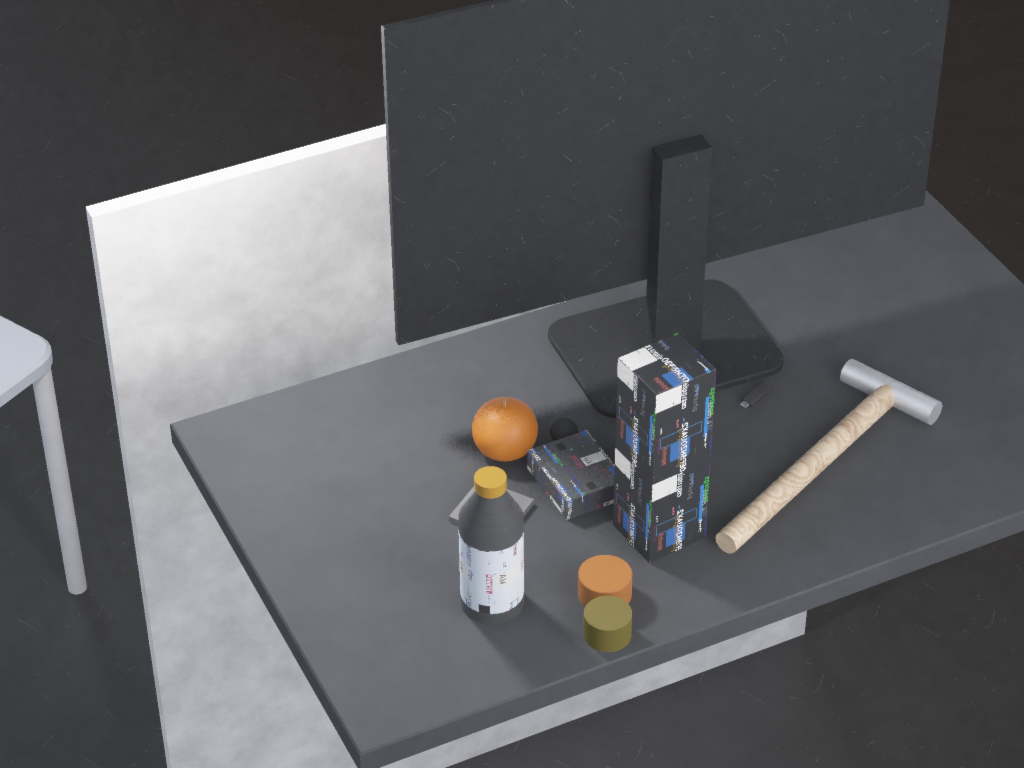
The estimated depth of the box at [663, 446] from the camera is 2.4 m.
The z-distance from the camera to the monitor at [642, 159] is 2.5 m.
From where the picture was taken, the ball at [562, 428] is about 2.6 m away.
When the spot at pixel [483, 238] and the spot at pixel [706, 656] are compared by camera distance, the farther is the spot at pixel [706, 656].
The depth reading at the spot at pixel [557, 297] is 2.6 m.
